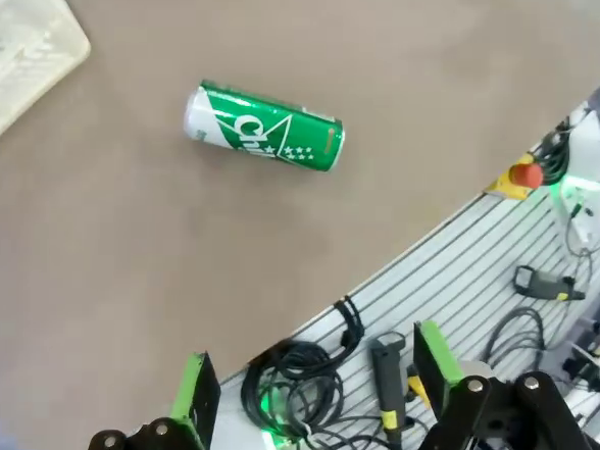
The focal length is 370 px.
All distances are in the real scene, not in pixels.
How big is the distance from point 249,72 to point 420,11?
0.224 meters

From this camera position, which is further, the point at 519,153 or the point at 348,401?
the point at 348,401

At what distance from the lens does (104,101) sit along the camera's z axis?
1.020ft

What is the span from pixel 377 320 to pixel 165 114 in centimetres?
44.7

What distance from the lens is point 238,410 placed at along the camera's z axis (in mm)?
515

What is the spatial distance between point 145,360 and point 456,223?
1.710ft

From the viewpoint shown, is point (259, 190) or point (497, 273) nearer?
point (259, 190)

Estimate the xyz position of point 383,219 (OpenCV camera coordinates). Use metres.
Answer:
(0.094, -0.006, 0.411)

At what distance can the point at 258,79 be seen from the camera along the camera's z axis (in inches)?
13.64

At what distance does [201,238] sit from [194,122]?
0.399ft

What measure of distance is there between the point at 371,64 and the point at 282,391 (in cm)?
47.8

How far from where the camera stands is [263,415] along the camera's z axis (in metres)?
0.517

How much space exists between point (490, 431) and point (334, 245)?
1.036 feet

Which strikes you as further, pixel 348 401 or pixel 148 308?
pixel 348 401

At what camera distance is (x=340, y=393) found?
56.0 centimetres

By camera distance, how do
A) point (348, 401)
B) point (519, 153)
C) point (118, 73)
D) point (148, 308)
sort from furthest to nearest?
1. point (348, 401)
2. point (519, 153)
3. point (148, 308)
4. point (118, 73)

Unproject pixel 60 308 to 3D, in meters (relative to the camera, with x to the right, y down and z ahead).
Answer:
(-0.257, 0.087, 0.330)

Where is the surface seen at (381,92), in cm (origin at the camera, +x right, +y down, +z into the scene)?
(8.9, -14.7, 38.2)

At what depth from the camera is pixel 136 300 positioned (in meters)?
0.352

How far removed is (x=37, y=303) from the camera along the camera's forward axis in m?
0.322

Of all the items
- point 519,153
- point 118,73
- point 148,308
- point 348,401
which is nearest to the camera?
point 118,73

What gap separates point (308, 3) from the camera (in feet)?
1.125

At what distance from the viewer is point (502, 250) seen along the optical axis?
0.633 meters
